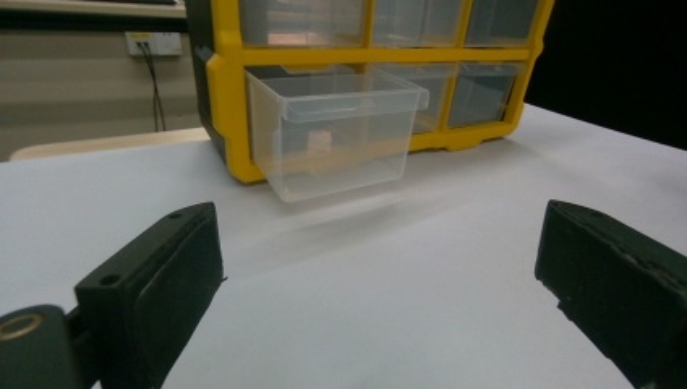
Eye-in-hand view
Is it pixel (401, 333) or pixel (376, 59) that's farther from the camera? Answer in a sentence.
In terms of distance to the camera, between pixel (401, 333) and pixel (376, 59) the larger belongs to pixel (376, 59).
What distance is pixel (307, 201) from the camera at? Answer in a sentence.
The distance between the camera and pixel (307, 201) comes out to 30.3 centimetres.
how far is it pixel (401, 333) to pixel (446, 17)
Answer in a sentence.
Pixel (446, 17) lies at a distance from pixel (401, 333) of about 31.3 centimetres.
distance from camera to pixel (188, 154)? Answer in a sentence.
From where the picture was taken, pixel (188, 154) is about 36.3 centimetres away.
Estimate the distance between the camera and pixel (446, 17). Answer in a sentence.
The depth of pixel (446, 17) is 35.7 centimetres.
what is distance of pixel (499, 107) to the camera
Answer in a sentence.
Pixel (499, 107) appears at a camera distance of 47.2 centimetres.
